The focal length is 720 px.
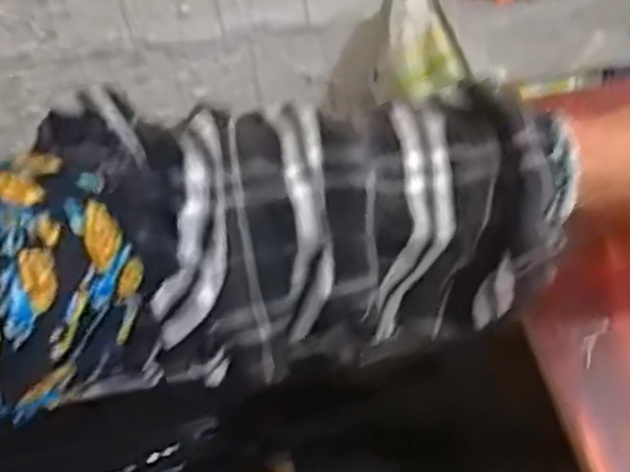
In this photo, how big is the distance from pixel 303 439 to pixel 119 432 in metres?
0.29

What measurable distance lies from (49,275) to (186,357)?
0.09 metres

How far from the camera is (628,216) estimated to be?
404 mm

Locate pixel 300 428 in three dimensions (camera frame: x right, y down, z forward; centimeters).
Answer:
(-1.7, 31.7, 122.2)

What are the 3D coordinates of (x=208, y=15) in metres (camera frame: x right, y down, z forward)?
(-0.093, -0.200, 0.663)

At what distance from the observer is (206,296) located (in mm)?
268

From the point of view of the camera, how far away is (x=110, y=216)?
10.12 inches

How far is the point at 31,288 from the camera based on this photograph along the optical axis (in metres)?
0.23

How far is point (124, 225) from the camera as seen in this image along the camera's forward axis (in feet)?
0.85

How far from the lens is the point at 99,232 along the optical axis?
249 mm

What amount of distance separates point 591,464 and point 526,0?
0.40 meters

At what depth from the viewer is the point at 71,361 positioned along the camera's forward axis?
10.07 inches

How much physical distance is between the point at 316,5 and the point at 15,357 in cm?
51.9

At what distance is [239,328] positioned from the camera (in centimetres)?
29.3

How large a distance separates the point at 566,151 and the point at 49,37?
0.51 meters

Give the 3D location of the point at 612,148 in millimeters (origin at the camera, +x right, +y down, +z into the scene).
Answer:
(142, -42, 329)

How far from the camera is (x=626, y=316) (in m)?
0.37
